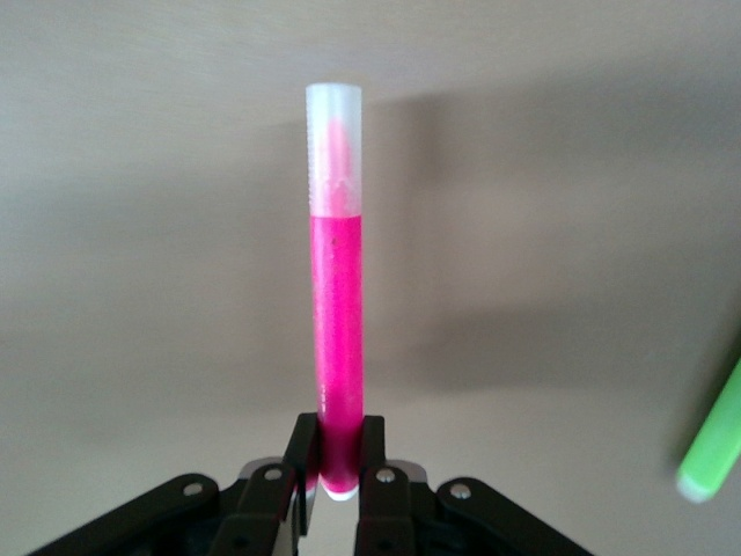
Q: Which side of the light green pen at pixel 713,452, left or right from the camera's view, is farther from the magenta-pink pen at pixel 332,103 for a hand to reach in?
(1) left
(2) right
A: 2
Q: With only rightward moves allowed in the camera's view, which of the light green pen at pixel 713,452 or the magenta-pink pen at pixel 332,103 should be moved to close the gap between them?
(1) the light green pen
(2) the magenta-pink pen
A: 2
Q: Pulled directly away from the camera, would the light green pen at pixel 713,452 lead the way ahead of the magenta-pink pen at pixel 332,103?
(1) no
(2) yes
A: 2
